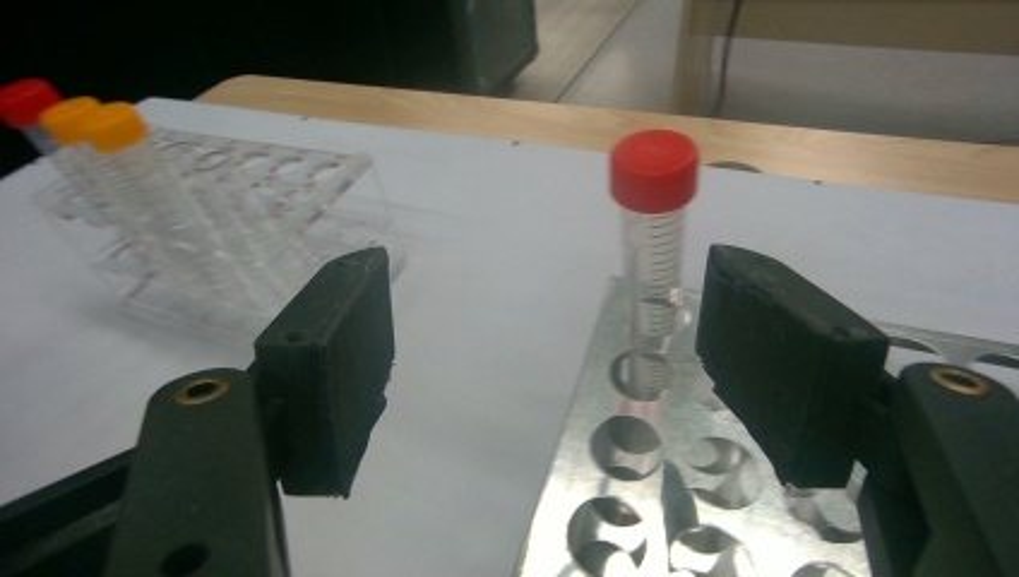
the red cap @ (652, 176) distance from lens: 0.119 meters
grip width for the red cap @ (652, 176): 0.019 meters
